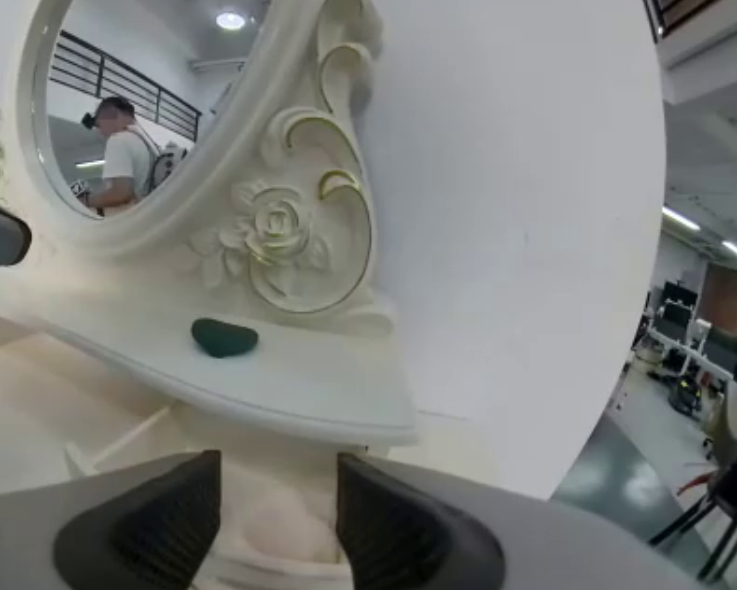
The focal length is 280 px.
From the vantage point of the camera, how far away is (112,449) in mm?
97

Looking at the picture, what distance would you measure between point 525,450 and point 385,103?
41.3 cm

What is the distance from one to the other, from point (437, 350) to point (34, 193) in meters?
0.58

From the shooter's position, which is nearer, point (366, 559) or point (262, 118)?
point (366, 559)

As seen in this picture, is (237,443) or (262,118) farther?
(262,118)

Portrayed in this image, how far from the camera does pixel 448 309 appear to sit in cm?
27.6

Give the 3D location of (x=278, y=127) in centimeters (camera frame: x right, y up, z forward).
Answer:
(-7.0, 14.9, 22.1)

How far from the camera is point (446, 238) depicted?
0.26 metres

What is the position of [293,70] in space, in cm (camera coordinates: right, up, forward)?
(-5.2, 20.0, 20.9)

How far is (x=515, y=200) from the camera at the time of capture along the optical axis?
261 millimetres

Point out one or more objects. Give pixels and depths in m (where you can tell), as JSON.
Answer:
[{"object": "big oval mirror", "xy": [312, 116]}, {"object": "open drawer", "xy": [131, 443], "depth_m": 0.110}]

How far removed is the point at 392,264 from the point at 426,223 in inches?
1.84

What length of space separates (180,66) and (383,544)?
19.832 feet

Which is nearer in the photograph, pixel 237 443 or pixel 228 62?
pixel 237 443

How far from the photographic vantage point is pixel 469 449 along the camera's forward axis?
0.914 feet

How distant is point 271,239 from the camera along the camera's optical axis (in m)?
0.23

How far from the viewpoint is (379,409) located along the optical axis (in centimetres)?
16.6

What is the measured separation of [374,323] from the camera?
0.27m
